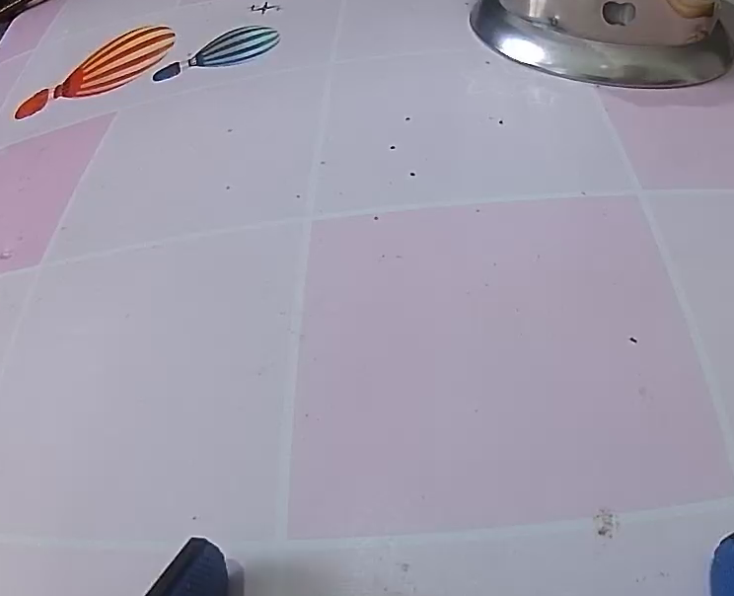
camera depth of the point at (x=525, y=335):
142 millimetres
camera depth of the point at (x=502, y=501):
117 millimetres
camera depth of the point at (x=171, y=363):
155 millimetres
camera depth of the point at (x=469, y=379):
137 millimetres
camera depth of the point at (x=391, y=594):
108 millimetres
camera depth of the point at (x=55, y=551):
124 millimetres
